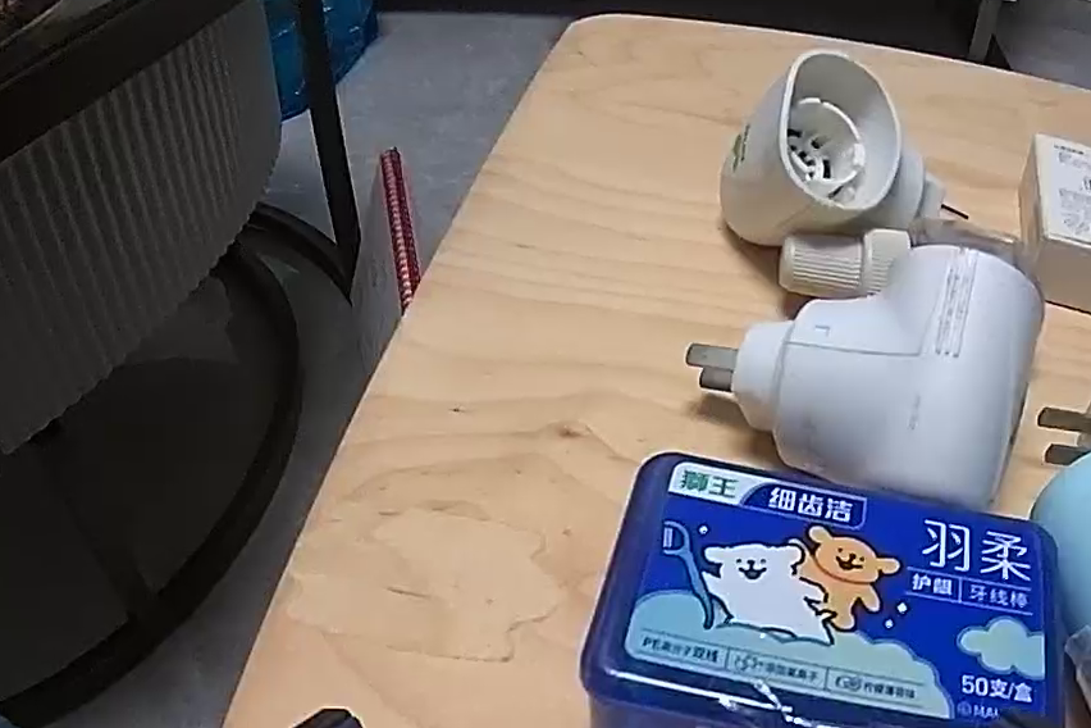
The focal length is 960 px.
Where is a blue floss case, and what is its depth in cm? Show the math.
Pixel: (785, 633)
Opposite edges: (599, 600), (1062, 688)
Size in the image = √((1062 − 599)² + (688 − 600)²) = 471 px
Real size ≈ 8.1 cm
Depth = focal length × real size / size in the image = 960 × 8.1 / 471 = 16.5 cm
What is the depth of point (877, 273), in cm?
23.6
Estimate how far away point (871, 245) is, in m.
0.239
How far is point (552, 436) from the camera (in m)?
0.224
